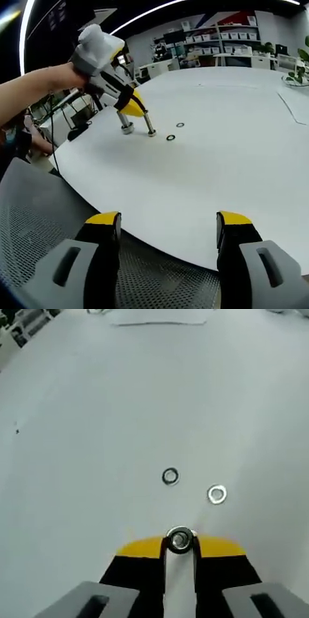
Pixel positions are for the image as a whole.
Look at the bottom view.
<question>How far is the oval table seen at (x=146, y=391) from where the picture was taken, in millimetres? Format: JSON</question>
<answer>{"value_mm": 271}</answer>
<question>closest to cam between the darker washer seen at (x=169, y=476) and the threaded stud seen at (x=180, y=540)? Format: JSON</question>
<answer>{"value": "threaded stud"}</answer>
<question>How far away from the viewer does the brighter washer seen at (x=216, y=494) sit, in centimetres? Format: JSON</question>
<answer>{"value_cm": 18.8}</answer>
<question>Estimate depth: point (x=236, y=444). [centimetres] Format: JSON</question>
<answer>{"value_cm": 20.1}</answer>
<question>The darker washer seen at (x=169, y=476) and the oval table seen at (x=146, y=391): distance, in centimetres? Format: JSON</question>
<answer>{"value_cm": 13.5}</answer>
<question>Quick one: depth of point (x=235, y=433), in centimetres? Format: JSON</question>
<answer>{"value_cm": 20.6}</answer>
